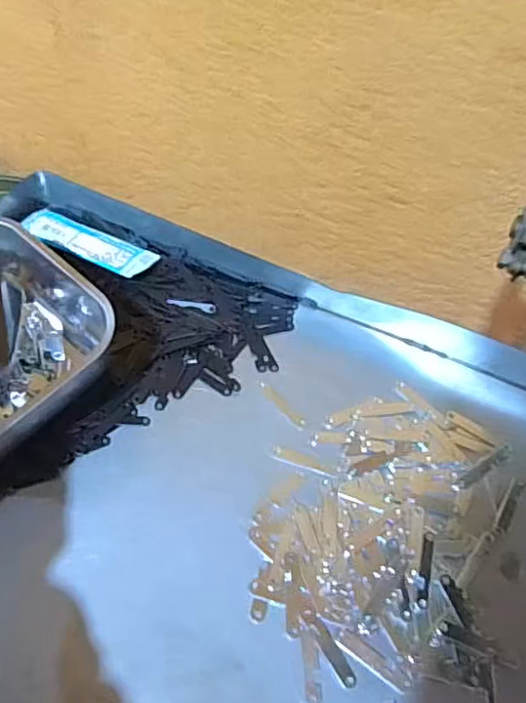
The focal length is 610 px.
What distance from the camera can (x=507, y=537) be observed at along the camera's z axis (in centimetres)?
44.5

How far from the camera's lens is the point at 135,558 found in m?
0.407

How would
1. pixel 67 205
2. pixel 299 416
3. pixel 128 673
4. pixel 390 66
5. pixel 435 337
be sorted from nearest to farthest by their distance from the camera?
1. pixel 128 673
2. pixel 299 416
3. pixel 435 337
4. pixel 67 205
5. pixel 390 66

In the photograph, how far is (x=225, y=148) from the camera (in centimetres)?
141.7

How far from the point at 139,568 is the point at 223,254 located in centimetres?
29.8

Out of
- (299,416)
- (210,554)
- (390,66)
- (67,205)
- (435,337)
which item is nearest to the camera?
(210,554)

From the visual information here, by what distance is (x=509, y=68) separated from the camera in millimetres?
1065

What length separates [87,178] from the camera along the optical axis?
166.6 centimetres

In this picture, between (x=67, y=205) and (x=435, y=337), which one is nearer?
(x=435, y=337)

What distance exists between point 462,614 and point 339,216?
1.132m

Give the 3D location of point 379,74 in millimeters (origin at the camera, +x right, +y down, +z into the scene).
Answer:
(209, -505, 1154)

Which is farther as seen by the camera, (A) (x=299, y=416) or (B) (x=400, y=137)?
(B) (x=400, y=137)

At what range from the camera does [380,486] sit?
0.457 m

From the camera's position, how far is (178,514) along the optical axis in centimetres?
43.2

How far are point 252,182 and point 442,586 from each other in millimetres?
1184

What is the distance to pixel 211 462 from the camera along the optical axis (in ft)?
1.516

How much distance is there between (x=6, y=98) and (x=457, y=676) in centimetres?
168.9

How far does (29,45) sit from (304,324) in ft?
4.133

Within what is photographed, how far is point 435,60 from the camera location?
110.3cm

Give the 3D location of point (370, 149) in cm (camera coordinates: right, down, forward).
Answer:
(21.4, -40.7, 127.2)

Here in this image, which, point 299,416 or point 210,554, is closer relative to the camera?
point 210,554

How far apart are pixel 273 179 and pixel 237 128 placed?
13.8 centimetres

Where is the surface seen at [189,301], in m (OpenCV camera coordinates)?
(-0.066, -0.044, 0.543)
